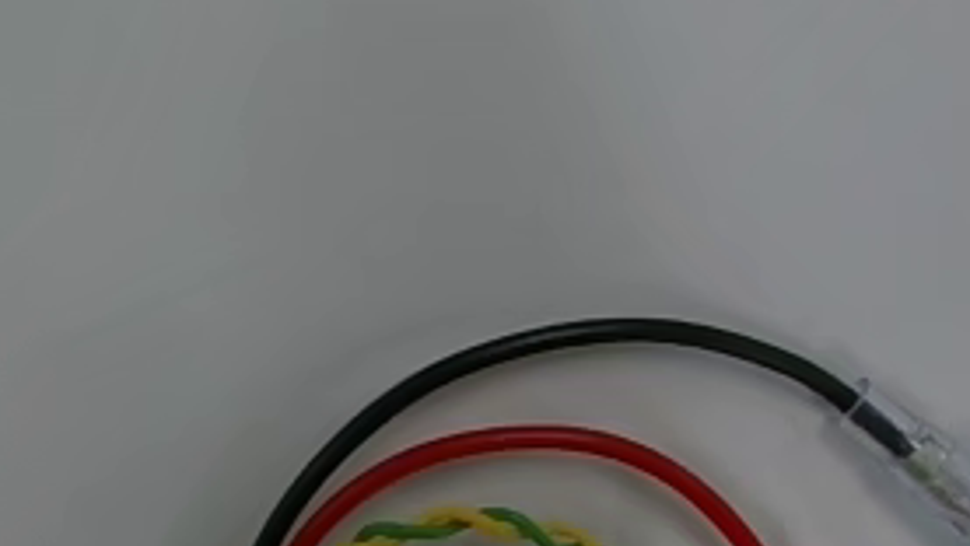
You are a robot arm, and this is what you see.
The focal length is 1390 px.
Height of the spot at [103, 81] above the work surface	0 inches.
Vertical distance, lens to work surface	4 inches.
